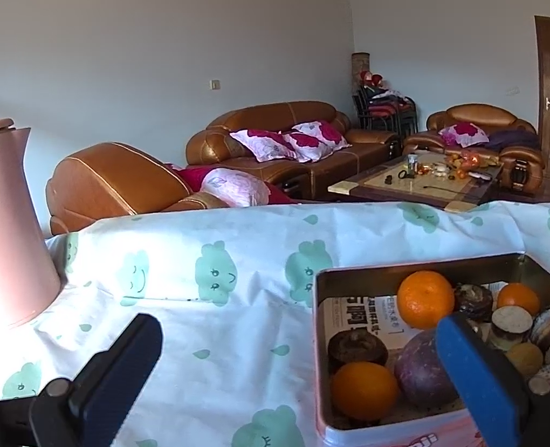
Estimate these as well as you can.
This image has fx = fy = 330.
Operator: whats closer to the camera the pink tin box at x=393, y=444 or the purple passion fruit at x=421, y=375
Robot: The pink tin box
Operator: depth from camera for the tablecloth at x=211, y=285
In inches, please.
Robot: Approximately 12 in
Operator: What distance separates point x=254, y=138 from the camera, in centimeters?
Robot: Approximately 248 cm
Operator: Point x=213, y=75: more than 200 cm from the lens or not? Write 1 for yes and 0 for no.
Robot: 1
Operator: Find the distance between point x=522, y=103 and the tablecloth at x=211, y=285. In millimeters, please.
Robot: Approximately 4392 mm
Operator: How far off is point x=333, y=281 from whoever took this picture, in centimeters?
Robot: Approximately 26 cm
